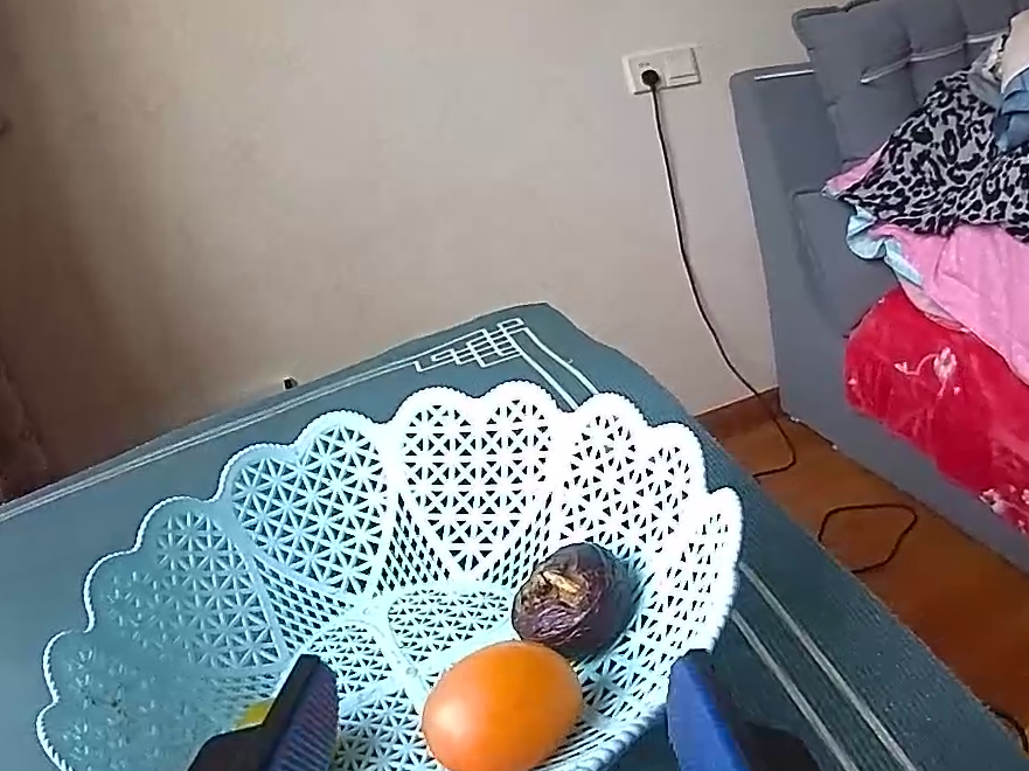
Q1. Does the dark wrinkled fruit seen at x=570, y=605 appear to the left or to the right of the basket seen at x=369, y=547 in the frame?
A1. right

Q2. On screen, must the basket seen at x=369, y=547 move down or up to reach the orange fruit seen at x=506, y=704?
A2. down

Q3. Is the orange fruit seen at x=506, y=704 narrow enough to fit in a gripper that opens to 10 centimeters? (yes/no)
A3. Yes

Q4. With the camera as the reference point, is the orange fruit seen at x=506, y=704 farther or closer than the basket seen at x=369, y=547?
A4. closer

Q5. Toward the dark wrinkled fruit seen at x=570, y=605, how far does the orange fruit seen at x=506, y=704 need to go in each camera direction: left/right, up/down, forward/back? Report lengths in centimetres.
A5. 1.9 to the right, 2.0 up and 3.3 forward

